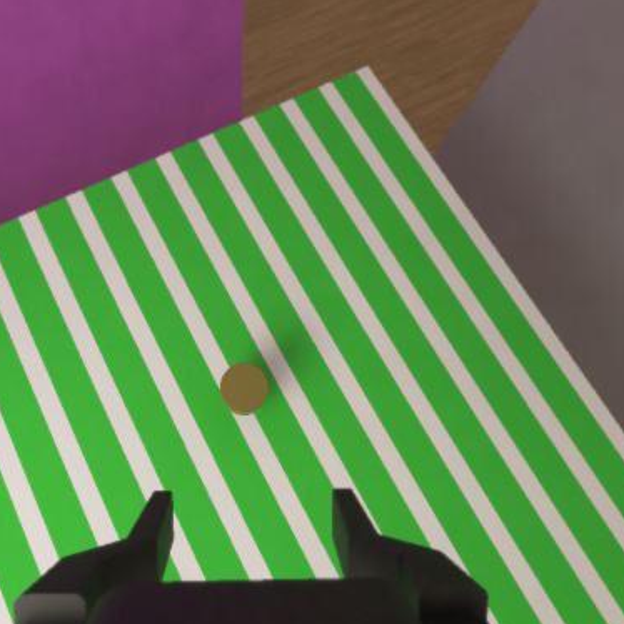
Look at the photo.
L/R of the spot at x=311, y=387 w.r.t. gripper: right
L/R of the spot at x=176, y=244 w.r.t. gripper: left
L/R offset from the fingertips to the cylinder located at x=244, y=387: left 0.005 m
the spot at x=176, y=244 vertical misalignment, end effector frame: up 0.089 m
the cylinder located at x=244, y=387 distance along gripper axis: 0.161 m
